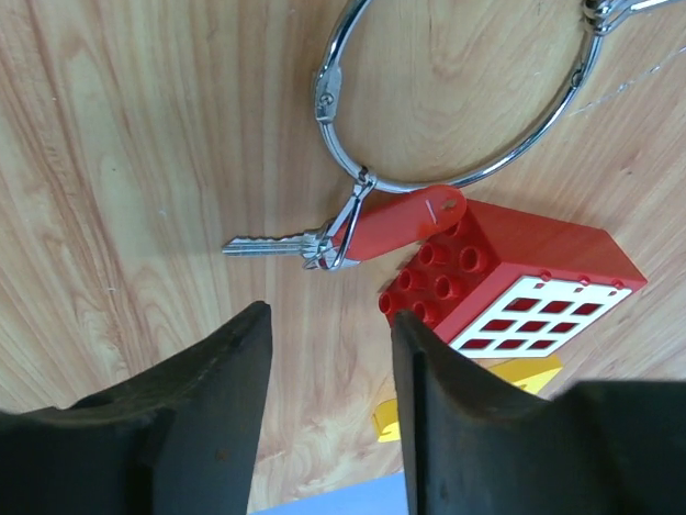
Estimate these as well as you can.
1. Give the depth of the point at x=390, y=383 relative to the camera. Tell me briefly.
Around 29.4 centimeters.
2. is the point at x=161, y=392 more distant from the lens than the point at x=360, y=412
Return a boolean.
false
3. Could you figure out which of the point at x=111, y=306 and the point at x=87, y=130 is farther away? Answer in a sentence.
It would be the point at x=111, y=306.
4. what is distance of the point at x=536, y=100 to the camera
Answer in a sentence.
The depth is 14.7 centimeters.
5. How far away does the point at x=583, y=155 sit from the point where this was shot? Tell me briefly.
Around 17.4 centimeters.
